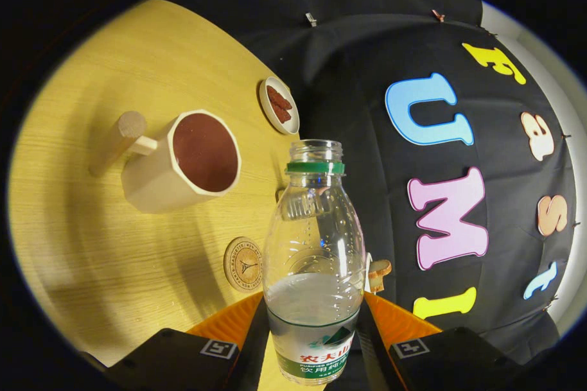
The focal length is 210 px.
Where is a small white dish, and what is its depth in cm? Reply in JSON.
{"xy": [291, 130], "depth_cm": 60.6}
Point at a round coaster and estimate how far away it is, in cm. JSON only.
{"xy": [243, 255], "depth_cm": 29.7}
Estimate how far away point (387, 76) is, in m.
0.606
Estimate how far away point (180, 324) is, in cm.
16.0
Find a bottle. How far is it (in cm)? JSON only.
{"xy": [314, 268], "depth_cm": 9.9}
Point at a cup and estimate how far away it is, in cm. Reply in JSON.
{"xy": [166, 189], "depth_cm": 14.0}
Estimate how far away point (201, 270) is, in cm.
22.3
